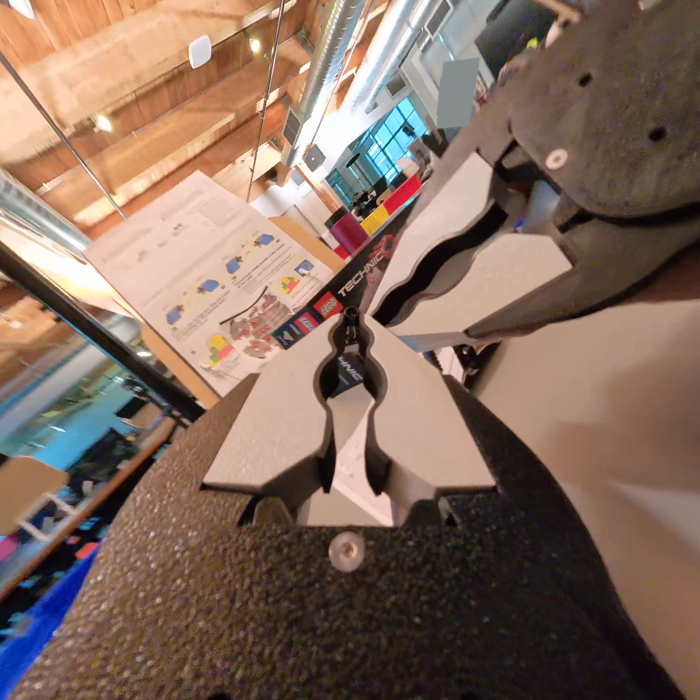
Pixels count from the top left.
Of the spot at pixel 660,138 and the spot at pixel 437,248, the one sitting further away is the spot at pixel 437,248.
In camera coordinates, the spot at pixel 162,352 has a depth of 48 centimeters.
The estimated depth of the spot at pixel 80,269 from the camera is 394 centimeters.
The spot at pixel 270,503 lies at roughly 6 centimeters from the camera.
